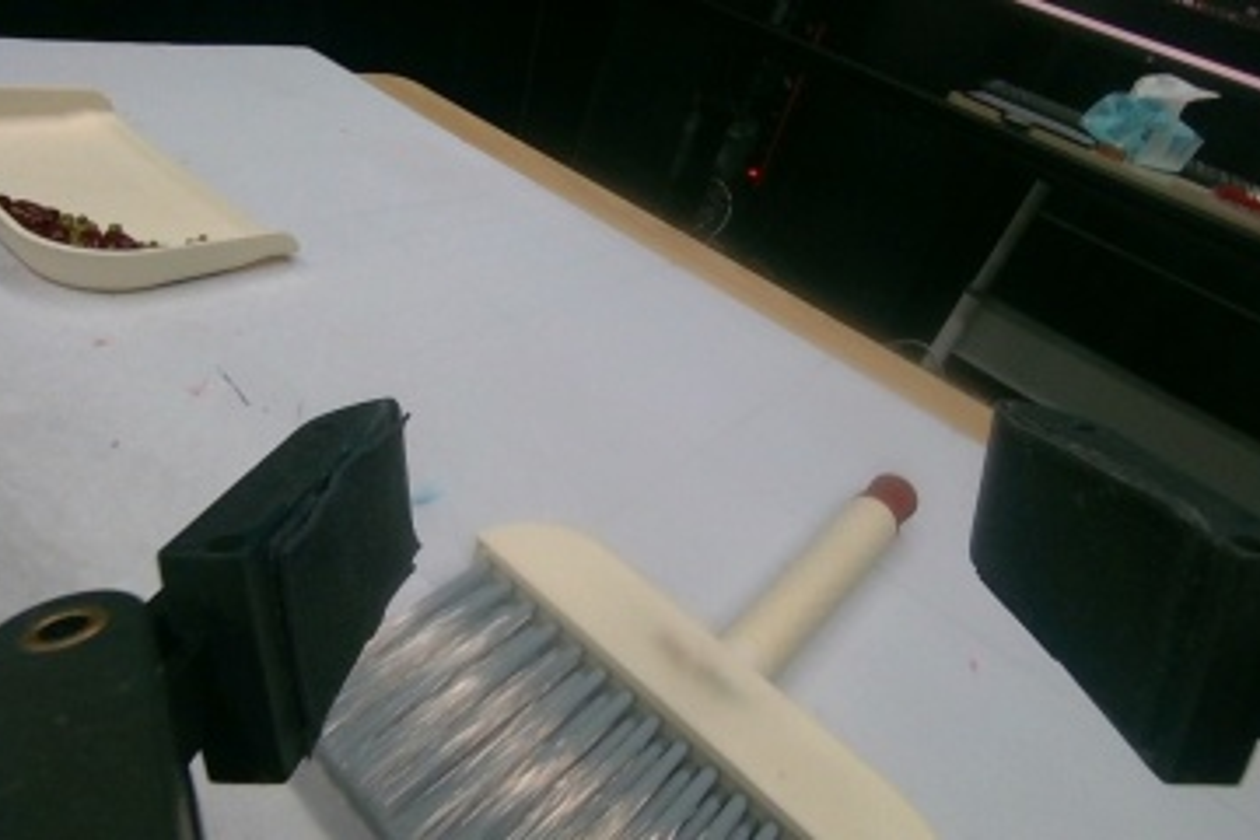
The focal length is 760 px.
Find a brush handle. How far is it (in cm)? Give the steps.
Position in the image: (820, 575)
Edges: (805, 552), (846, 591)
Size in the image = sqrt((846 - 805)**2 + (591 - 552)**2) = 57 px
Physical size ~ 1.9 cm
Distance from the camera = focal length * physical size / size in the image = 760 * 1.9 / 57 = 25.3 cm
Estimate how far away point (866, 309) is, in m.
1.87
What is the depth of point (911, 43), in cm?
177.0
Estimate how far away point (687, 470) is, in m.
0.32
